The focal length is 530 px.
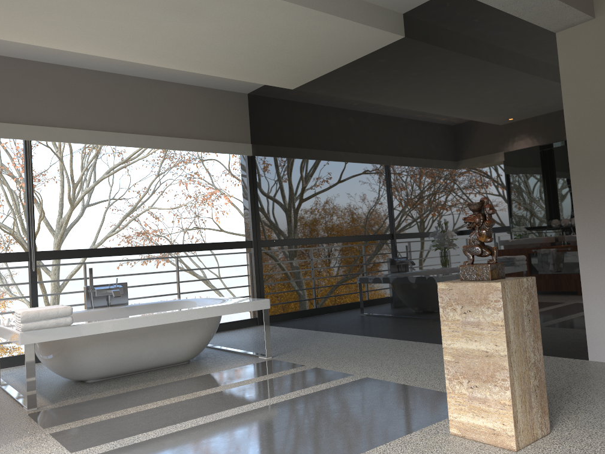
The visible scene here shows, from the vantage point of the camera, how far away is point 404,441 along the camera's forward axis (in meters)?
2.41

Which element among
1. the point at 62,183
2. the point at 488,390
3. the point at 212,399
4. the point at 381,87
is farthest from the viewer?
the point at 62,183

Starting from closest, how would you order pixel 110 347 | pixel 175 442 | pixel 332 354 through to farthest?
pixel 175 442 < pixel 110 347 < pixel 332 354

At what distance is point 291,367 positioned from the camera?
13.6 ft

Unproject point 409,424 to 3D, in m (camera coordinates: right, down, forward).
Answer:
(0.53, 0.97, 2.63)

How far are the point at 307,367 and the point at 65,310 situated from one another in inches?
70.4

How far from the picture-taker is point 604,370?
3.39m

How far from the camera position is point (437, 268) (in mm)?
4648

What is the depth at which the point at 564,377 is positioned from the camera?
3.29m

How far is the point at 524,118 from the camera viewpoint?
13.1 ft

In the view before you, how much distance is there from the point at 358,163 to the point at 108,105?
9.14ft

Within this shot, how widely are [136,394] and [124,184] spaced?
450cm

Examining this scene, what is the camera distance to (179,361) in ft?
14.8

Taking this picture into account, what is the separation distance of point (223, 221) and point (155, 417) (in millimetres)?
5738

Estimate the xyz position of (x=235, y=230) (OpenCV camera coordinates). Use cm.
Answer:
(-112, 6, 887)

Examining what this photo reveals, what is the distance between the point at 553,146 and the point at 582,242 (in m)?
0.71

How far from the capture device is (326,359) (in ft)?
14.3

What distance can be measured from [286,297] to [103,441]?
12.4ft

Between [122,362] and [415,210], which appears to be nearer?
[122,362]

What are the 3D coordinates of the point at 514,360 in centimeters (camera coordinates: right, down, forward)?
(89, 56, 225)

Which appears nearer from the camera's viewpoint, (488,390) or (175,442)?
(488,390)

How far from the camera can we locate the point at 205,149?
6.46 meters
